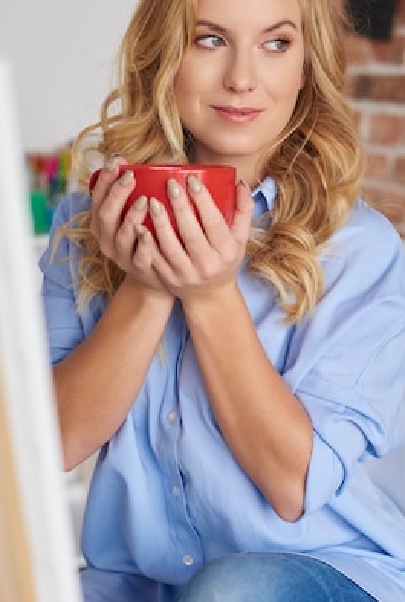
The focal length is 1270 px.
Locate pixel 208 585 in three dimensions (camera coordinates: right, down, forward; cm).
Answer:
(1, 25, 110)

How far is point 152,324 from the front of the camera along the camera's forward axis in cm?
129

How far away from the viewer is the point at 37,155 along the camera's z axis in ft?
9.38

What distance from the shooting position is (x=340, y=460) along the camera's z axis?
1.28 meters

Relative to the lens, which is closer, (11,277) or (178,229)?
(11,277)

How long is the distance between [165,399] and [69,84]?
166 centimetres

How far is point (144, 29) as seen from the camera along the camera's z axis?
1.48 meters

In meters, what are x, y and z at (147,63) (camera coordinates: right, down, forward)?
(-0.06, -0.27, 1.47)

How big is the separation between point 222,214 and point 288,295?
0.24 metres

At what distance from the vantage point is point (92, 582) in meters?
1.42

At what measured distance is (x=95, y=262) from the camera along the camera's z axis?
146 cm

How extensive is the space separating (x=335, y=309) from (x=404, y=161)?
1348 mm

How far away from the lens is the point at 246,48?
1.39 metres

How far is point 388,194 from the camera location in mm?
2691

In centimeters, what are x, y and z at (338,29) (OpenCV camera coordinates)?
(16, -32, 151)

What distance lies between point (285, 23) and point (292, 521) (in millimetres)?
545

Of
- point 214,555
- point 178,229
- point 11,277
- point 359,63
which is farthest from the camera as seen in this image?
point 359,63

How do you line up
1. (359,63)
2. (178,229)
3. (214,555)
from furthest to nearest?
(359,63) > (214,555) > (178,229)

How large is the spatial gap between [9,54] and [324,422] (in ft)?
5.84

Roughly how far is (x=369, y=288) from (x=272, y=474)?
26 centimetres

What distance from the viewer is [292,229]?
140 cm

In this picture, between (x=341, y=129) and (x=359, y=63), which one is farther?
(x=359, y=63)

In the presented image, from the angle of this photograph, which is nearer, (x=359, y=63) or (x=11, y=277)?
(x=11, y=277)
